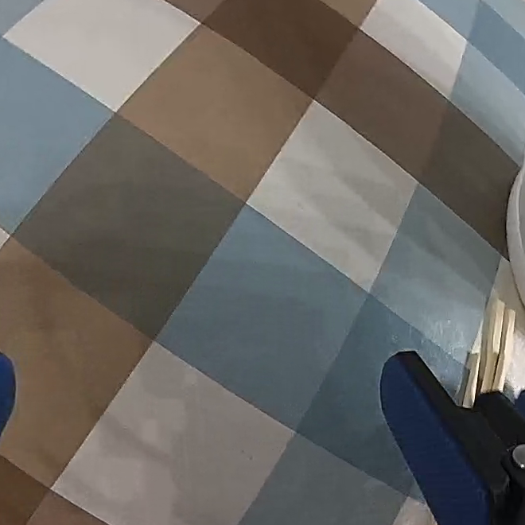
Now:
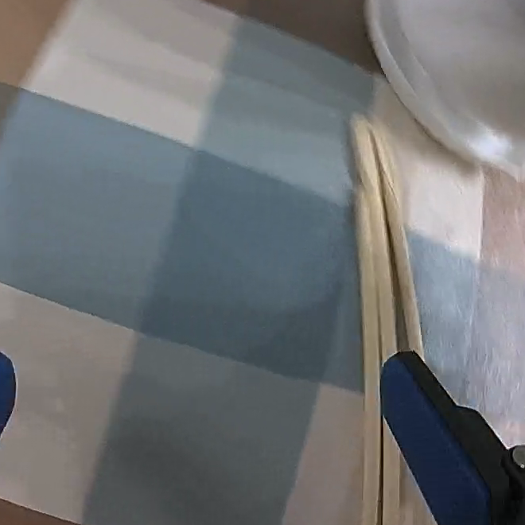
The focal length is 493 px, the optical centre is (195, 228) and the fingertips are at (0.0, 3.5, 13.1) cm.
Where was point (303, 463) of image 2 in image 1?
out of view
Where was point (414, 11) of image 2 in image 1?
out of view
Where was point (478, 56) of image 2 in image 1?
out of view
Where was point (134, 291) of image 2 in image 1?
[303, 403]
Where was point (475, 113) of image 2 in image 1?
out of view
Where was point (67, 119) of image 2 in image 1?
[275, 241]
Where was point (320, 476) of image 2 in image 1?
out of view
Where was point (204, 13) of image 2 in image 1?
[390, 170]
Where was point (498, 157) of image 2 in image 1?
out of view
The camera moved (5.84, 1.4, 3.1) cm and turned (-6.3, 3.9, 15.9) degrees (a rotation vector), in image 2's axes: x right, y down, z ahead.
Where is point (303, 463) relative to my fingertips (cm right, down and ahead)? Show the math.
Match in image 1: out of view, so can't triangulate
Depth by eye ≈ 14.4 cm
Right of the camera ≈ 3.5 cm
Down from the camera ≈ 7.6 cm
Offset = (right, down, depth) − fingertips = (3.5, 7.6, 14.4) − (0.0, 3.5, 13.1) = (3.5, 4.1, 1.3) cm
Is that point where the fingertips would close? no
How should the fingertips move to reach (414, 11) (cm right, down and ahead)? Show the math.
Match in image 1: out of view, so can't triangulate
Depth by eye ≈ 15.9 cm
Right of the camera ≈ 8.2 cm
Down from the camera ≈ -8.2 cm
Offset = (right, down, depth) − fingertips = (8.2, -8.2, 15.9) − (0.0, 3.5, 13.1) = (8.2, -11.7, 2.8) cm
Is that point where the fingertips would close? no
